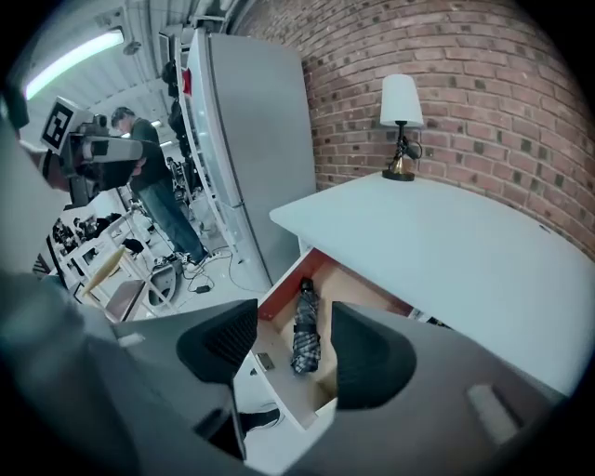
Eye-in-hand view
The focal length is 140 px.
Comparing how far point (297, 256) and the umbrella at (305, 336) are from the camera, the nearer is the umbrella at (305, 336).
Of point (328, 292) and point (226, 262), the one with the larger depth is point (226, 262).
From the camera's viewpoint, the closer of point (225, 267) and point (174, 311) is point (174, 311).
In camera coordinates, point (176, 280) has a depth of 119.9 cm.
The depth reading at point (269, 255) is 81.9 cm.
